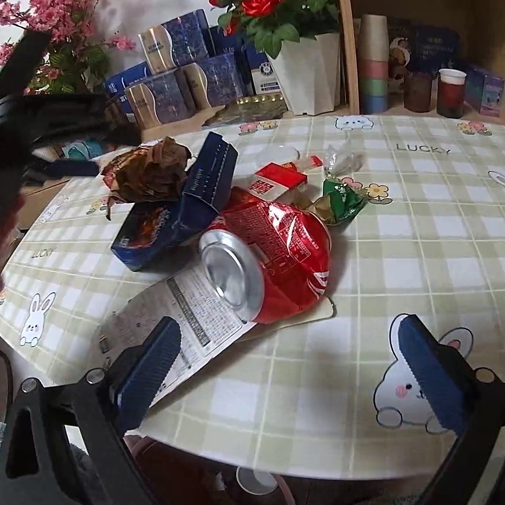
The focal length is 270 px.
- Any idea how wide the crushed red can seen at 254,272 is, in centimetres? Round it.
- around 10cm
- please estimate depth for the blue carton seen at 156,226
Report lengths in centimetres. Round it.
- around 28cm
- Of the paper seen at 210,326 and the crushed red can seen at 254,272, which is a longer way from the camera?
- the paper
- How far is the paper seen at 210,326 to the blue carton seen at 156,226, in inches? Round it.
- around 6in
